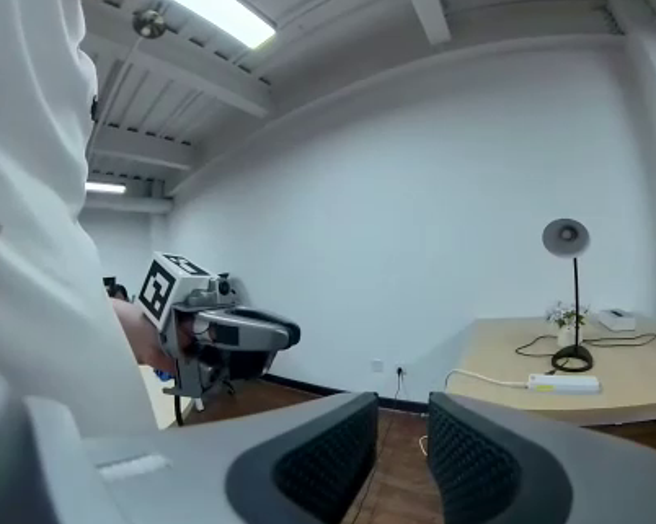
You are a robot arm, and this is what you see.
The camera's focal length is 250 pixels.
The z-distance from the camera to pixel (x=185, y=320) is 26 cm.
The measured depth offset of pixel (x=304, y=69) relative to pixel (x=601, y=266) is 143 cm.
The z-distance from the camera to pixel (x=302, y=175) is 218 cm.
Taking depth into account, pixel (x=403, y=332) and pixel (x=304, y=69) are 265 cm apart.
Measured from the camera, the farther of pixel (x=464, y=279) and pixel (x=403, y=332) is pixel (x=403, y=332).
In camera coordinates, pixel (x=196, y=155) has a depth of 365 cm.
